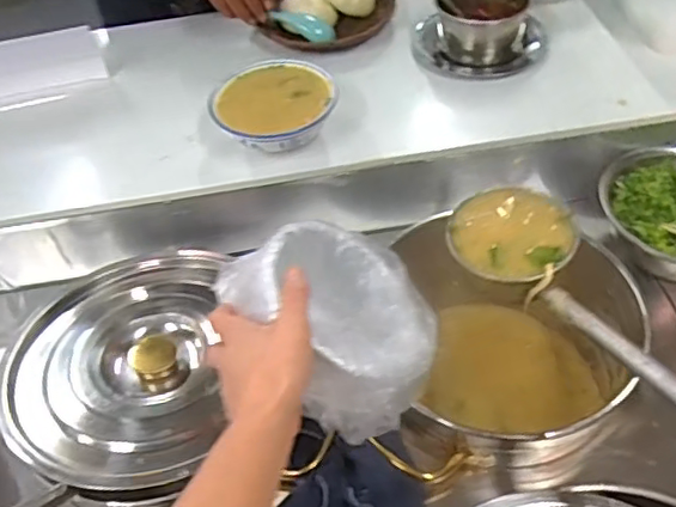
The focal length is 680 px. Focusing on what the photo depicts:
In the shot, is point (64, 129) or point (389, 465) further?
point (64, 129)

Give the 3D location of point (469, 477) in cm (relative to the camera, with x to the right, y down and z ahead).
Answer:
(14.2, 24.2, 72.9)

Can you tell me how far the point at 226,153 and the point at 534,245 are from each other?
45.0 centimetres

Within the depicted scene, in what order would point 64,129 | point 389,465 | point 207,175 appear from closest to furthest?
1. point 389,465
2. point 207,175
3. point 64,129

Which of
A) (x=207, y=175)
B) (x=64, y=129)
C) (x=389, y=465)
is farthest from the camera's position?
(x=64, y=129)

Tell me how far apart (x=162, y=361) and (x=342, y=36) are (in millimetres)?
600

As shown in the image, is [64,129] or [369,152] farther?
[64,129]

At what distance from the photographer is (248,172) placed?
0.883m

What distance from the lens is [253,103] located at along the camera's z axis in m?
0.892

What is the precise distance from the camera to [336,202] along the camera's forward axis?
102.4 cm

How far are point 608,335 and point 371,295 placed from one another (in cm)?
20.9

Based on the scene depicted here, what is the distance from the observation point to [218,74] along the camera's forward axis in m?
1.099

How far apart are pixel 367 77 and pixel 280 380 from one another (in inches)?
25.28

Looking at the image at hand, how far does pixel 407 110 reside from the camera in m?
0.955

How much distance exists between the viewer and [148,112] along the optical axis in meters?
1.047

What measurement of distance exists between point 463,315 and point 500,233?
1.164 ft

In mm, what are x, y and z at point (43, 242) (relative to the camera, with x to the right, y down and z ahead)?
(-410, -16, 943)

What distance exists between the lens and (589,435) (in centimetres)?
73.5

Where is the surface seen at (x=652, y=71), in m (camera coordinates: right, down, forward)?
(0.450, -0.261, 0.966)

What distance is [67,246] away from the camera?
38.20 inches

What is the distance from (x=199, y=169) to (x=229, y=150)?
0.055m

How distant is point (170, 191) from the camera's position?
0.878m
